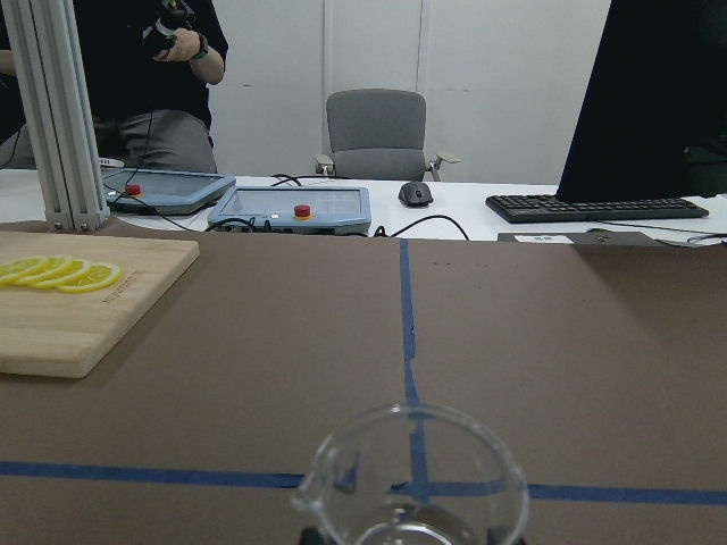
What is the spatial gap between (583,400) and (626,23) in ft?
1.494

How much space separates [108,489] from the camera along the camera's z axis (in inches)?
11.45

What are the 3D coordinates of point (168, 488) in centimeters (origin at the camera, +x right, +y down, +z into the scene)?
(-10.9, 12.2, 29.3)

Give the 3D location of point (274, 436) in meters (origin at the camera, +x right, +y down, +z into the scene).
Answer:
(-0.057, 0.105, 0.333)

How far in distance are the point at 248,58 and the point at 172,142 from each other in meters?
1.089

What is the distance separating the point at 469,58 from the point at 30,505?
242.9cm

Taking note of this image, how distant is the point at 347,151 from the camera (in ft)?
7.416

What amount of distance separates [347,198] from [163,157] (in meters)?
0.652

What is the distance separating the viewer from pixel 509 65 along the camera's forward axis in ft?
7.765

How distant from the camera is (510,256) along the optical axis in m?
0.619

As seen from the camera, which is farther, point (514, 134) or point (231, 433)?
point (514, 134)

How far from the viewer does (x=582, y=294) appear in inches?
20.84

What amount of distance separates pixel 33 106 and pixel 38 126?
22 mm

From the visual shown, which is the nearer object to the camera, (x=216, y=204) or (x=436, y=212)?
(x=216, y=204)

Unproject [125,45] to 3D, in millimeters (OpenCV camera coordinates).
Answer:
(-659, -620, 1443)

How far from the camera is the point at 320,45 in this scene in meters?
2.339

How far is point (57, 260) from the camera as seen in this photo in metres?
0.500

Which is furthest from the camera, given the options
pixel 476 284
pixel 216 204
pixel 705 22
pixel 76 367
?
pixel 216 204

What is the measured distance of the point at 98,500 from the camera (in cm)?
28.4

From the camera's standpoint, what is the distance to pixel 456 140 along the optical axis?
2.503 metres

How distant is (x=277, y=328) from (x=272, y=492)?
17.8 centimetres

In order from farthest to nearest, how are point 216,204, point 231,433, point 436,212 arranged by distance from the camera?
point 436,212 → point 216,204 → point 231,433
